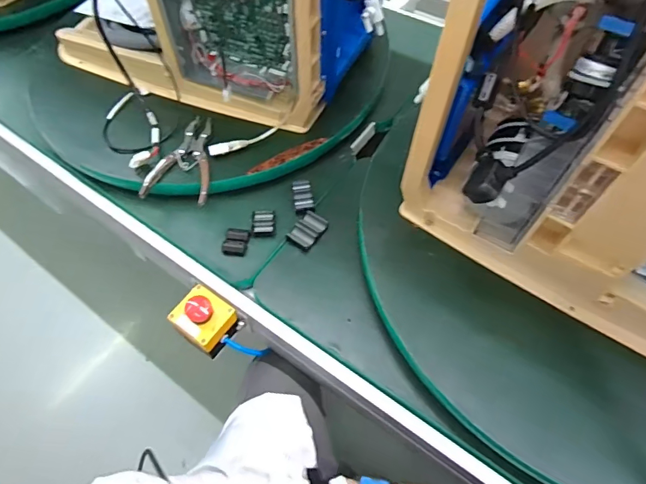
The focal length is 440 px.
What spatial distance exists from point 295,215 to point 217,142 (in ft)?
0.608

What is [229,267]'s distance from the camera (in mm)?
657

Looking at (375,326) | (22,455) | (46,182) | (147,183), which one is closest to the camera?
(375,326)

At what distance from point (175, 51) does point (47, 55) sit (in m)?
0.360

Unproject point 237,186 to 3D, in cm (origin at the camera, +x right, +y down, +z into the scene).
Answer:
(-14.0, -9.0, 69.7)

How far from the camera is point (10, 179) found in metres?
1.673

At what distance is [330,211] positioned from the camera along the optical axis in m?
0.712

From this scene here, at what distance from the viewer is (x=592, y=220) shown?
484mm

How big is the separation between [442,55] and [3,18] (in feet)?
3.385

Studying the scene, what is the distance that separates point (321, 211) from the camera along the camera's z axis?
2.334 ft

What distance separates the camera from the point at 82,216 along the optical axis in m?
1.927

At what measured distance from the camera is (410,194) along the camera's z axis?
61.4cm

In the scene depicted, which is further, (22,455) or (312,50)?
(22,455)

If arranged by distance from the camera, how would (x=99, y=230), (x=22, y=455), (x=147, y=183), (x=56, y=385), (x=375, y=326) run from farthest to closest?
(x=99, y=230) > (x=56, y=385) > (x=22, y=455) > (x=147, y=183) > (x=375, y=326)

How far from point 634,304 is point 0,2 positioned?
4.401ft

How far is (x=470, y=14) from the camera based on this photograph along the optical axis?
1.324ft

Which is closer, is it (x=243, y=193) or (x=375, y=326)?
(x=375, y=326)

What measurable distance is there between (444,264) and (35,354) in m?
1.743

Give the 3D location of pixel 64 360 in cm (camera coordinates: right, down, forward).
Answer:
(-106.2, 48.5, 170.8)

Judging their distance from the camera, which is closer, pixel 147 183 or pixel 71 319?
pixel 147 183

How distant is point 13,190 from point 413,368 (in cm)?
184.3

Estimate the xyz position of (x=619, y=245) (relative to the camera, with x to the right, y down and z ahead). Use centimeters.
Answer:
(31.4, 0.4, 49.3)

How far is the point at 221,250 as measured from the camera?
0.663 m
